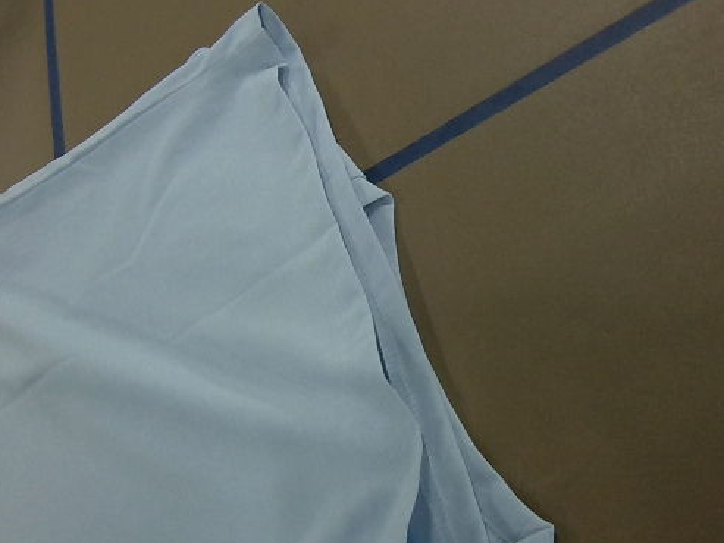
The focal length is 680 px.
(1) From where the camera sits, does the surface at (582, 486) lie nearer than the surface at (567, 135)?
Solution: yes
(2) What is the distance between the camera and the surface at (81, 201)?
Solution: about 44.4 centimeters
(3) What's the range from the camera to the surface at (129, 454)?
Solution: about 35.4 centimeters
(4) Give the 3D distance separating the surface at (129, 454) and the surface at (147, 330).
Solution: about 6.5 centimeters
(5) Which is the far one, the surface at (63, 523) or the surface at (63, 115)?
Solution: the surface at (63, 115)
(6) distance the surface at (567, 135) and the surface at (81, 201)
Solution: about 31.0 centimeters
(7) Need depth of the surface at (147, 330) from the camera.
Solution: about 37.6 centimeters
(8) how far is it the surface at (63, 115) to the surface at (63, 523)
Solution: about 27.4 centimeters
